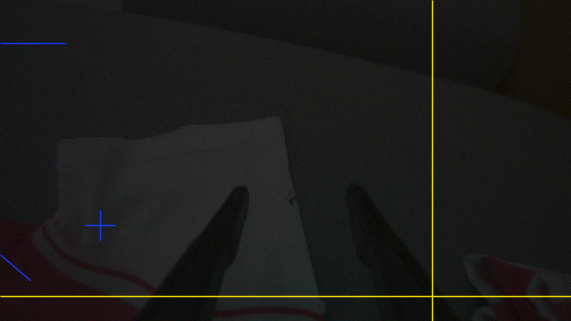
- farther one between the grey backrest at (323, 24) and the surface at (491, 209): grey backrest at (323, 24)
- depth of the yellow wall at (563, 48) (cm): 27
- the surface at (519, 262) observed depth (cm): 14
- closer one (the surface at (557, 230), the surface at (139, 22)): surface at (557, 230)
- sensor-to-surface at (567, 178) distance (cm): 17
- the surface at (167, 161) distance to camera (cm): 16
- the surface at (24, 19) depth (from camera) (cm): 22
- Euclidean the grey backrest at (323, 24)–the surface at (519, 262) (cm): 28
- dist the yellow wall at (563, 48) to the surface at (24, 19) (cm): 57
